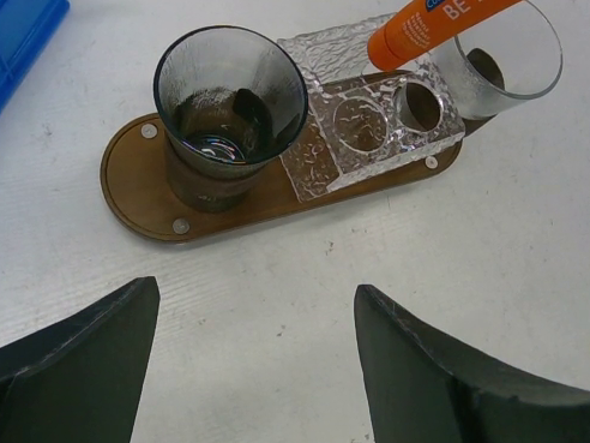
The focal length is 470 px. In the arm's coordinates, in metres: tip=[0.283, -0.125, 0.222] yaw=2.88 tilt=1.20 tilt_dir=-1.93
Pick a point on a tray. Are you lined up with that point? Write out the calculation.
Tray: pixel (145, 204)
Spot straight below the gripper: (196, 343)
Error right in the image ≈ -0.043 m
Error up in the image ≈ 0.092 m
Image right, in the arm's axes = (cos(yaw), sin(yaw)) = (cos(2.88), sin(2.88)) = (-0.966, 0.259)
Image up, in the arm's axes = (-sin(yaw), cos(yaw)) = (-0.259, -0.966)
Move = error right · image right + error up · image up = -0.043 · (-0.966, 0.259) + 0.092 · (-0.259, -0.966) = (0.018, -0.100) m
Goal = tip + move = (0.283, -0.125) + (0.018, -0.100) = (0.301, -0.225) m
Length of the move = √(0.018² + (-0.100)²) = 0.102 m
Lined up (within 0.02 m)? 0.102 ≥ 0.02, so no
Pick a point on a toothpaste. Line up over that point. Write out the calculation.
Toothpaste: pixel (458, 3)
Spot straight below the gripper: (196, 343)
Error right in the image ≈ 0.113 m
Error up in the image ≈ 0.165 m
Image right, in the arm's axes = (cos(yaw), sin(yaw)) = (cos(2.88), sin(2.88)) = (-0.966, 0.259)
Image up, in the arm's axes = (-sin(yaw), cos(yaw)) = (-0.259, -0.966)
Move = error right · image right + error up · image up = 0.113 · (-0.966, 0.259) + 0.165 · (-0.259, -0.966) = (-0.152, -0.130) m
Goal = tip + move = (0.283, -0.125) + (-0.152, -0.130) = (0.131, -0.255) m
Length of the move = √((-0.152)² + (-0.130)²) = 0.200 m
Lined up to begin with (within 0.02 m)? 0.200 ≥ 0.02, so no
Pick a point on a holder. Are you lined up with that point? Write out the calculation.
Holder: pixel (369, 125)
Spot straight below the gripper: (196, 343)
Error right in the image ≈ 0.093 m
Error up in the image ≈ 0.129 m
Image right, in the arm's axes = (cos(yaw), sin(yaw)) = (cos(2.88), sin(2.88)) = (-0.966, 0.259)
Image up, in the arm's axes = (-sin(yaw), cos(yaw)) = (-0.259, -0.966)
Move = error right · image right + error up · image up = 0.093 · (-0.966, 0.259) + 0.129 · (-0.259, -0.966) = (-0.123, -0.101) m
Goal = tip + move = (0.283, -0.125) + (-0.123, -0.101) = (0.160, -0.226) m
Length of the move = √((-0.123)² + (-0.101)²) = 0.159 m
Lined up (within 0.02 m)? 0.159 ≥ 0.02, so no
